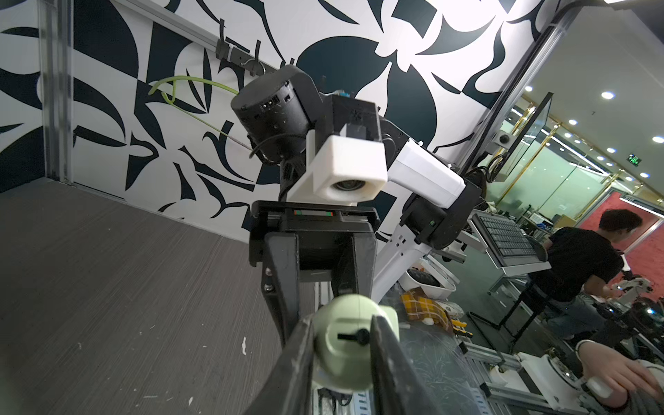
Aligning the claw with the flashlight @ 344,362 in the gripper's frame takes 0.002 m right and 0.008 m down.
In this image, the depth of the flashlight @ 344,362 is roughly 0.093 m.
